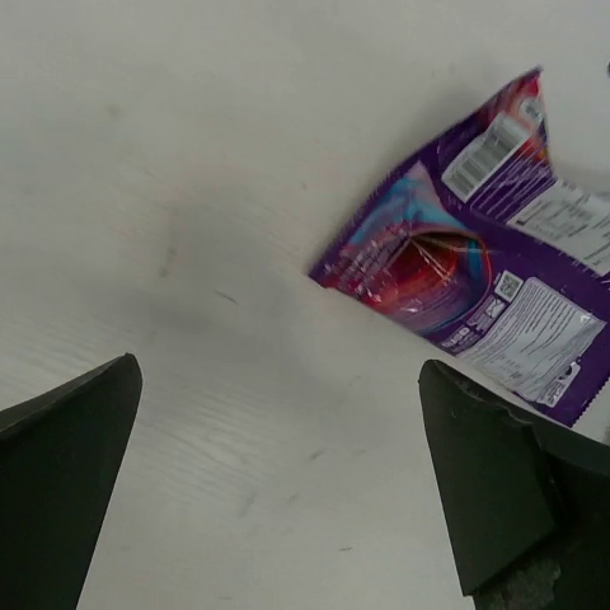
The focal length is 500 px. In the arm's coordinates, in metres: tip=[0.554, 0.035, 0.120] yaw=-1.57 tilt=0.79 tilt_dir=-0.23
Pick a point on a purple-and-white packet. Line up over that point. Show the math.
Purple-and-white packet: at (533, 276)
Going straight down, the gripper lands at: (243, 322)
Gap right in the image: about 0.132 m
Gap up in the image: about 0.024 m
Image right, in the arm's axes = (cos(yaw), sin(yaw)) = (cos(-1.57), sin(-1.57)) = (0.001, -1.000)
Image up, in the arm's axes = (-sin(yaw), cos(yaw)) = (1.000, 0.001)
Move = gap right * image right + gap up * image up = 0.132 * (0.001, -1.000) + 0.024 * (1.000, 0.001) = (0.024, -0.132) m
New position = tip + move = (0.554, 0.035) + (0.024, -0.132) = (0.578, -0.097) m
Length of the move = sqrt(0.024^2 + (-0.132)^2) = 0.134 m
Lined up before moving (within 0.02 m)? 0.134 >= 0.02, so no
